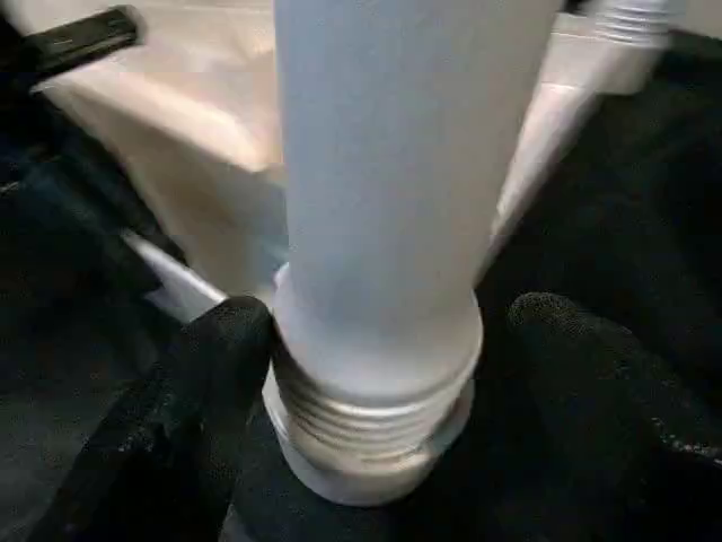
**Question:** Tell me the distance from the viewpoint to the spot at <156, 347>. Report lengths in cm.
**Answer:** Approximately 19.6 cm.

